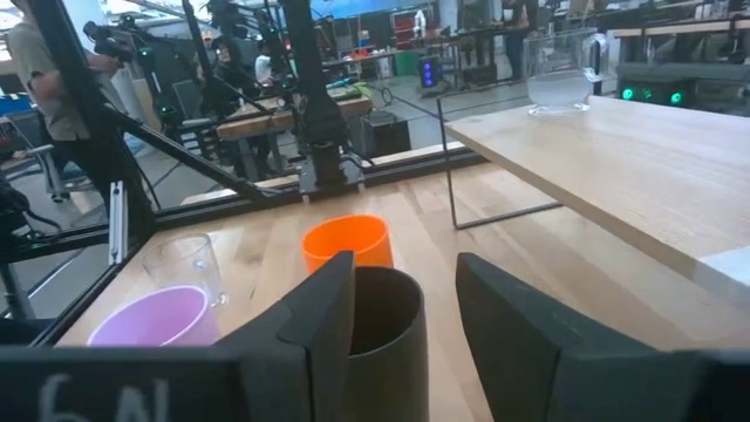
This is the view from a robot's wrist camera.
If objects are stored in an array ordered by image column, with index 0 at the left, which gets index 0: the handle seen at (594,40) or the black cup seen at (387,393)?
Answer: The black cup.
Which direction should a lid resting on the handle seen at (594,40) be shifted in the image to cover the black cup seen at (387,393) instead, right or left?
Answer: Left.
